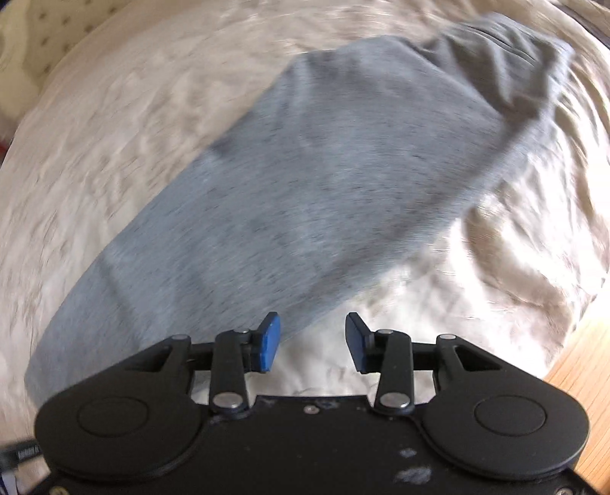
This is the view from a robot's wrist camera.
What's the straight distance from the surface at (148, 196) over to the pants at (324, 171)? 0.170 metres.
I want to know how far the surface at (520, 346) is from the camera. 0.133 metres.
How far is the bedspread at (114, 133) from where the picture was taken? 0.304 metres.
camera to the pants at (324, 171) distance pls 0.200 metres.
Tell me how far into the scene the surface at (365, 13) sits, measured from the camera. 0.295 metres.
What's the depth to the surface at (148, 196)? 0.238 metres.
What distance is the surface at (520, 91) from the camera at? 0.199 metres.
